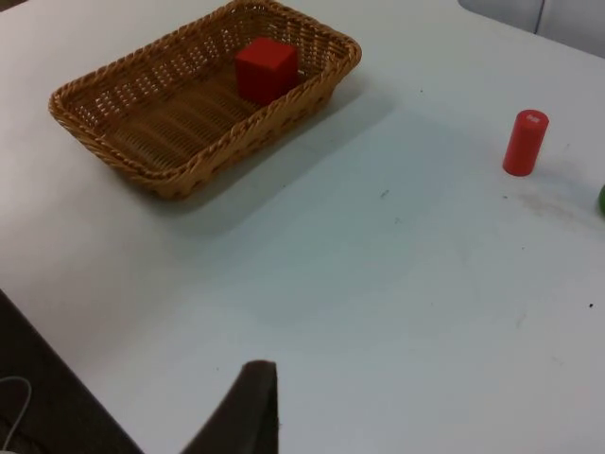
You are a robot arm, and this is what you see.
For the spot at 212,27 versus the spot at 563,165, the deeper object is the spot at 212,27.
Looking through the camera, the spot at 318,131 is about 62.8 cm away.
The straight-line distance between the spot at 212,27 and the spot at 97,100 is 16.2 cm.
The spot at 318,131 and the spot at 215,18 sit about 18.7 cm from each other.
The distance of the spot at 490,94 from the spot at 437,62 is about 8.4 cm.
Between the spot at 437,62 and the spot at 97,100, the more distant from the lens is the spot at 437,62.
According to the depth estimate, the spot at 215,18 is 67.1 cm from the camera.
